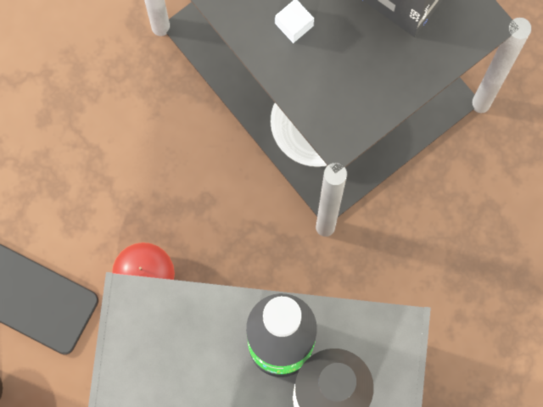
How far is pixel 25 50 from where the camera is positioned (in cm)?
178.5

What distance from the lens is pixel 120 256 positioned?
5.543 feet

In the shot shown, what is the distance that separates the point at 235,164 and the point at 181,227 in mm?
95

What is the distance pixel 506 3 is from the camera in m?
1.795

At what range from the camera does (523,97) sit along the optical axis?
177.3 centimetres

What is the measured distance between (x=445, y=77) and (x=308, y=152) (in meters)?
0.302

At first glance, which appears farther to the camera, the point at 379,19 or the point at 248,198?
the point at 248,198

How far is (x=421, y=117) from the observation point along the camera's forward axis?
69.38 inches

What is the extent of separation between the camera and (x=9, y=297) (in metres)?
1.722

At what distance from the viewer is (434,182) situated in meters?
1.754

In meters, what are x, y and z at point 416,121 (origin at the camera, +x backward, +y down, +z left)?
(-1.761, -0.093, -0.165)

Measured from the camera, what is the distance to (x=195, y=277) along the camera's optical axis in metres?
1.734

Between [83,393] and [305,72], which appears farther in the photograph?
[83,393]

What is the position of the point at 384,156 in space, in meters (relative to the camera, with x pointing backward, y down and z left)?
(-1.754, -0.053, -0.129)

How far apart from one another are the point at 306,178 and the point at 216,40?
193 mm

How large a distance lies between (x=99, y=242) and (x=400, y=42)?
45.4cm

